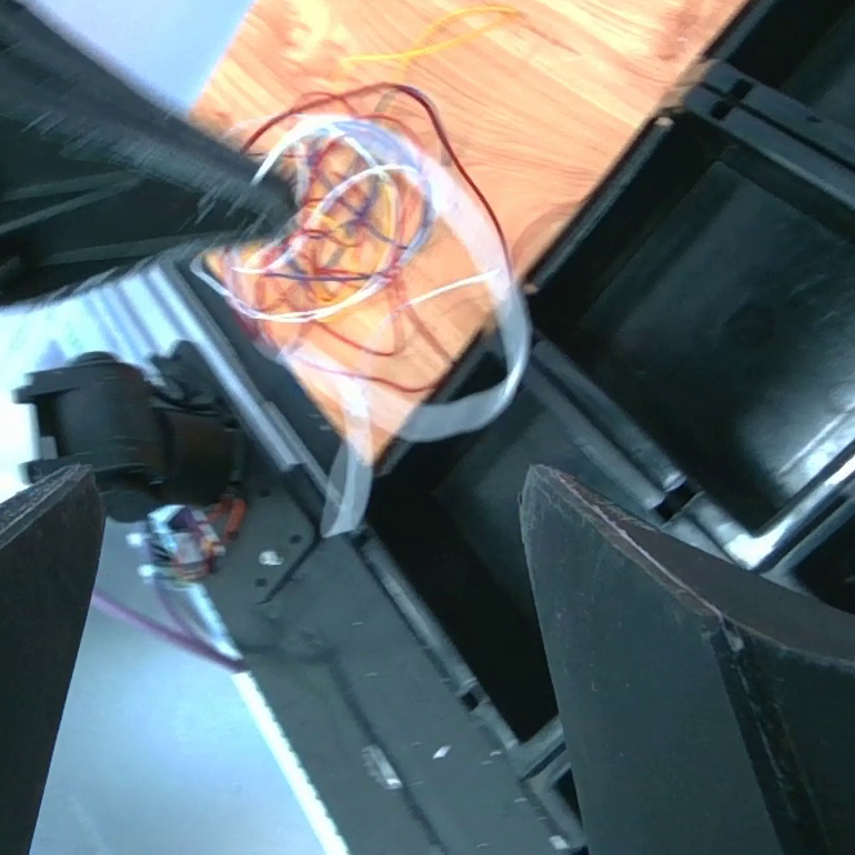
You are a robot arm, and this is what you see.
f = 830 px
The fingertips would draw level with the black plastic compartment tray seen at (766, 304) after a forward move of 173 millimeters.
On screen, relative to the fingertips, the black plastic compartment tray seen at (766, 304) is higher.
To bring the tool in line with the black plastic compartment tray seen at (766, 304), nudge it right.
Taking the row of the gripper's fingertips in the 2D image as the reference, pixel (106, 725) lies below it.
